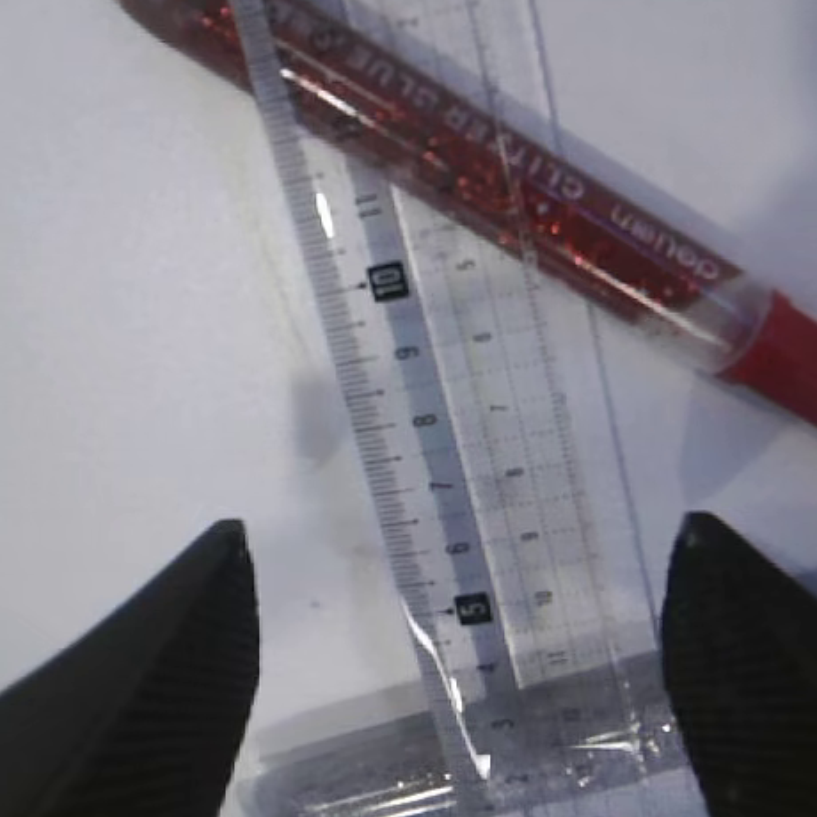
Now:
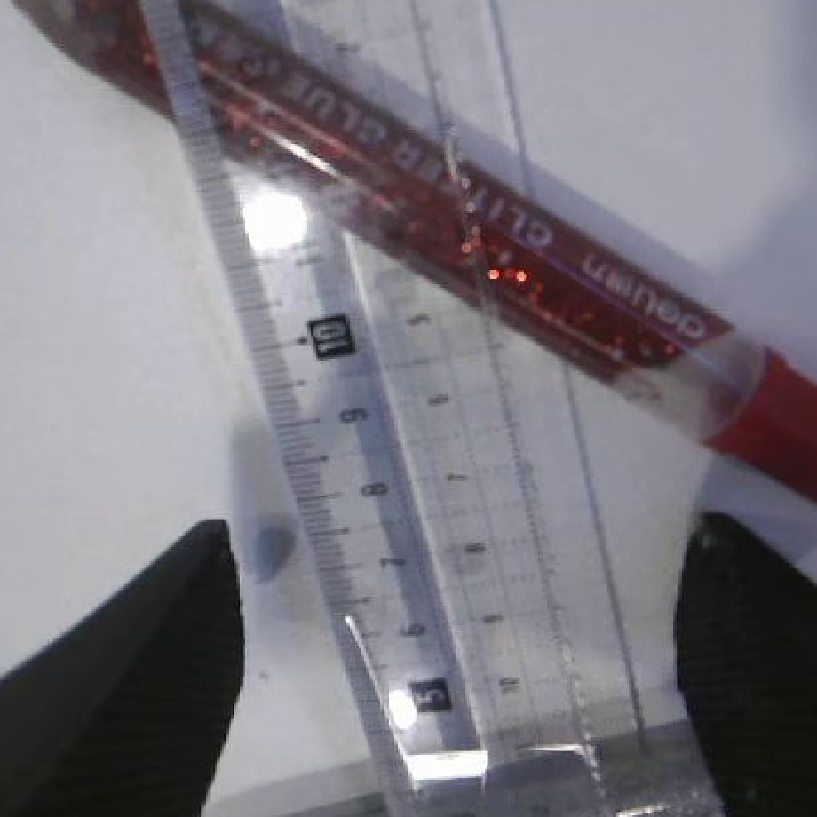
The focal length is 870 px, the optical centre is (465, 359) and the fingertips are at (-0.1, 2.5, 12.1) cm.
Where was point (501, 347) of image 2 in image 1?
[538, 289]
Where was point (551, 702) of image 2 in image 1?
[581, 612]
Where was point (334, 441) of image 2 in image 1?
[390, 376]
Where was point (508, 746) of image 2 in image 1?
[542, 654]
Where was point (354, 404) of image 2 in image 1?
[408, 342]
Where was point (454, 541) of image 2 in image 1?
[495, 466]
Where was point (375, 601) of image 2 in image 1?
[424, 522]
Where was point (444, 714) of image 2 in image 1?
[485, 626]
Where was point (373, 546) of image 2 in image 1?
[423, 471]
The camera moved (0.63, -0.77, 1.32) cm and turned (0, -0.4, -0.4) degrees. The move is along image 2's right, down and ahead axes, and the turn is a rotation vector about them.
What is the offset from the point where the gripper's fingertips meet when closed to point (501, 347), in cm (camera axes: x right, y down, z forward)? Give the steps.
Match in image 1: (538, 289)
Lens distortion: small
With the camera's turn undone = (538, 289) rotated by (0, 0.4, 0.4) degrees = (545, 289)
Shift in y = 289 - 347 = -58 px
Pixels from centre = 289 - 359 = -70 px
Depth = (focal length · move down - pixels from centre · move ahead) / shift = (870 · (-0.77) - (-70) · 1.32) / (-58) = (-669.9 - (-92.4)) / (-58) = -577.5 / (-58) = 10.0 cm
Right of the camera = (x - centre x) · depth / focal length = (501 - 465) · 10.0 / 870 = 0.4 cm
Down from the camera = (y - centre y) · depth / focal length = (347 - 359) · 10.0 / 870 = -0.1 cm
Offset = (right, down, depth) - fingertips = (0.4, -0.1, 10.0) - (-0.1, 2.5, 12.1) = (0.5, -2.6, -2.1) cm
If I closed now, would that point be between the fingertips? no
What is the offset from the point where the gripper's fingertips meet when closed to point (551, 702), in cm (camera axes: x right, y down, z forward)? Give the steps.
Match in image 1: (581, 612)
Lens distortion: small
With the camera's turn undone = (581, 612) rotated by (0, 0.4, 0.4) degrees = (585, 613)
Shift in y = 613 - 702 = -89 px
Pixels from centre = 613 - 359 = 254 px
Depth = (focal length · move down - pixels from centre · move ahead) / shift = (870 · (-0.77) - 254 · 1.32) / (-89) = (-669.9 - 335.28) / (-89) = -1005.18 / (-89) = 11.3 cm
Right of the camera = (x - centre x) · depth / focal length = (551 - 465) · 11.3 / 870 = 1.1 cm
Down from the camera = (y - centre y) · depth / focal length = (702 - 359) · 11.3 / 870 = 4.5 cm
Offset = (right, down, depth) - fingertips = (1.1, 4.5, 11.3) - (-0.1, 2.5, 12.1) = (1.2, 2.0, -0.8) cm
If I closed now, would that point be between the fingertips? maybe
